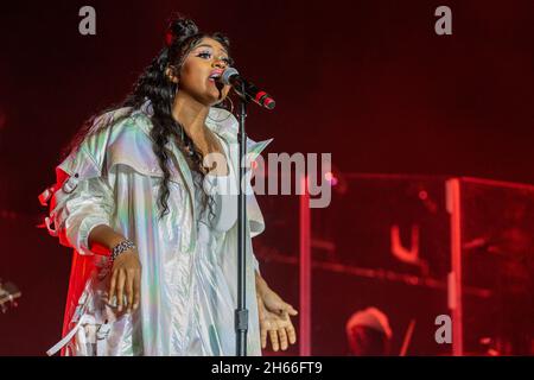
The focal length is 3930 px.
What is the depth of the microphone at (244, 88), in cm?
935.8
